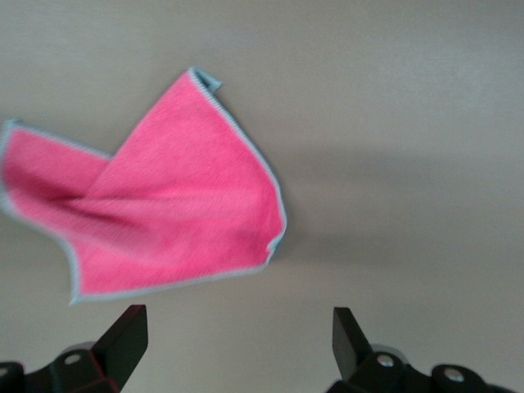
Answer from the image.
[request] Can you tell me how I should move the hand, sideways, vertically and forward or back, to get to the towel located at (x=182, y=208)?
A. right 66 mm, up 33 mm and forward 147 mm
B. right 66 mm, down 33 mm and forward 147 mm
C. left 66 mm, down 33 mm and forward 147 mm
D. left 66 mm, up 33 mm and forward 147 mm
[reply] D. left 66 mm, up 33 mm and forward 147 mm
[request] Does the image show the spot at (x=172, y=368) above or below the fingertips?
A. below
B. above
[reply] A. below
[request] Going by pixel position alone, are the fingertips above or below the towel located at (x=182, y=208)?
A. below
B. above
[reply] A. below
